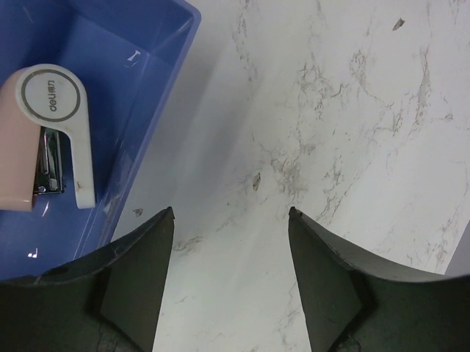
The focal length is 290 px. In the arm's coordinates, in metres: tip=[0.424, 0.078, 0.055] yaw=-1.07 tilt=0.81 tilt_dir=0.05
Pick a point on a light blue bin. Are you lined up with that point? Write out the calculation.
Light blue bin: at (126, 47)
Spot straight below the gripper: (203, 199)
Error right in the picture ≈ -0.042 m
Error up in the picture ≈ 0.089 m
Picture right, in the arm's axes = (cos(yaw), sin(yaw)) = (cos(-1.07), sin(-1.07)) = (0.480, -0.877)
Picture up, in the arm's axes = (-sin(yaw), cos(yaw)) = (0.877, 0.480)
Move = error right × picture right + error up × picture up = -0.042 × (0.480, -0.877) + 0.089 × (0.877, 0.480) = (0.058, 0.080) m
Target = tip + move = (0.424, 0.078) + (0.058, 0.080) = (0.482, 0.158) m
Length of the move = √(0.058² + 0.080²) = 0.099 m
Lined up (within 0.02 m)? 0.099 ≥ 0.02, so no
